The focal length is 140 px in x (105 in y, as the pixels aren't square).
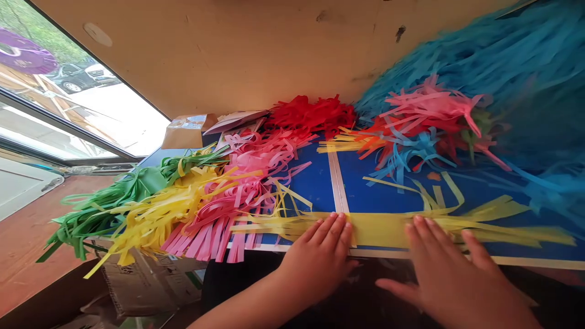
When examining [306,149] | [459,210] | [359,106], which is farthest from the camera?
[359,106]

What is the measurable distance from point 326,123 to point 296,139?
11.5 centimetres

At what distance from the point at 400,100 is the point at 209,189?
478 millimetres

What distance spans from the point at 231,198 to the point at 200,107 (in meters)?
0.61

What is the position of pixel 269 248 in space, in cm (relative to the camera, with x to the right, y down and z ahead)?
(-4.2, 17.5, 22.6)

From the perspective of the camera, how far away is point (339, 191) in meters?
0.28

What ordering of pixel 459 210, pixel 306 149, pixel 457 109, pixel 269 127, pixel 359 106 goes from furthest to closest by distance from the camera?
pixel 269 127 > pixel 359 106 > pixel 306 149 > pixel 457 109 > pixel 459 210

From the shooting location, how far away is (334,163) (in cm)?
34.3

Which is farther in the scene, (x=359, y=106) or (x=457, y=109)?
(x=359, y=106)

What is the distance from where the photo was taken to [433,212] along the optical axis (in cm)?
22.2

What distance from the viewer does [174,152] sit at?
1.566 ft

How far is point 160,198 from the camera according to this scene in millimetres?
325

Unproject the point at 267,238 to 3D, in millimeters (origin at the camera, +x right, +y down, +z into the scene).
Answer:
(-47, 163, 240)

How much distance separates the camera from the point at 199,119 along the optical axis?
0.49 meters

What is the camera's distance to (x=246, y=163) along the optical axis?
340 mm

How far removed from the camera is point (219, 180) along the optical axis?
30.4 cm

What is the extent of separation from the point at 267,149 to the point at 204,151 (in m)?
0.20

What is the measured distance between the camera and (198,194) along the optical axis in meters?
0.28

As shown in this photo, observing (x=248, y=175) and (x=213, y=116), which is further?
(x=213, y=116)

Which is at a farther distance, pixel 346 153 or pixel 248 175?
pixel 346 153

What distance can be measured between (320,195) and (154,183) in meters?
0.41

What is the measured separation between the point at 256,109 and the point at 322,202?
55.3cm

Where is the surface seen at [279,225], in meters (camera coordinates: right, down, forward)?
(-0.027, 0.133, 0.234)
